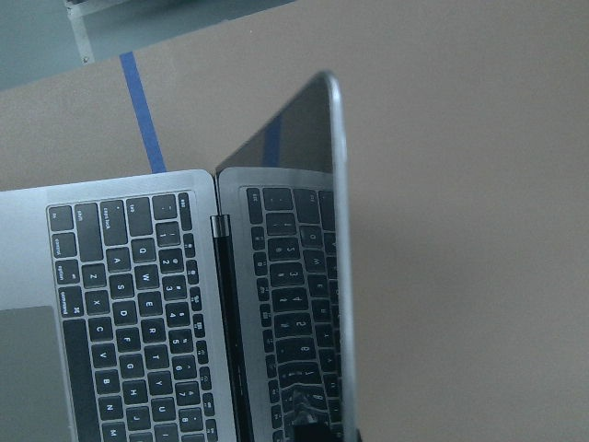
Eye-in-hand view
[INFO] the point at column 217, row 91 z distance from camera: 307 millimetres
[INFO] the point at column 408, row 229 z distance from camera: 307 millimetres
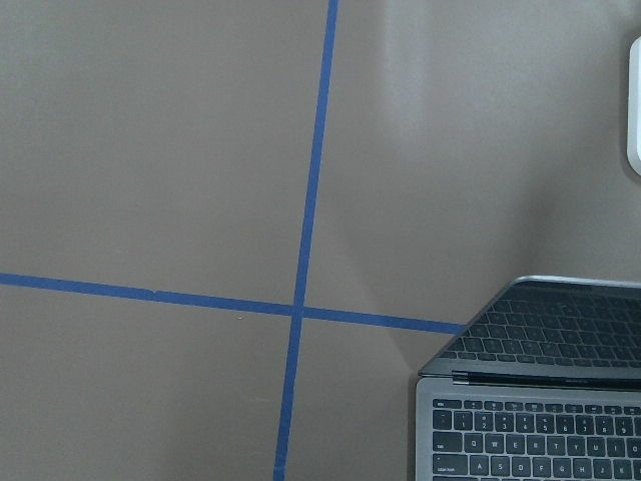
[INFO] the point at column 22, row 154 z distance from camera: 444 millimetres
[INFO] the point at column 335, row 198 z distance from camera: 456 millimetres
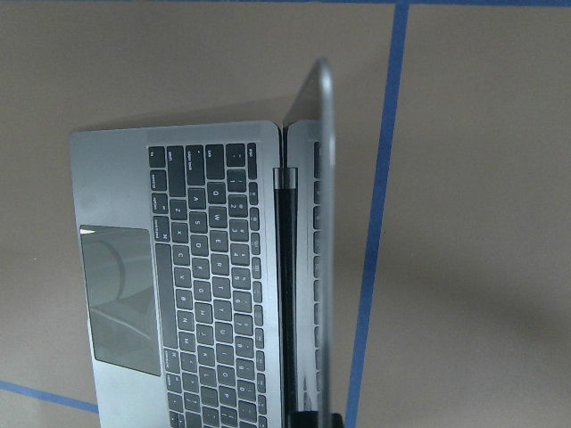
[INFO] the point at column 70, row 341 z distance from camera: 414 millimetres
[INFO] the point at column 18, row 133 z distance from camera: 389 millimetres
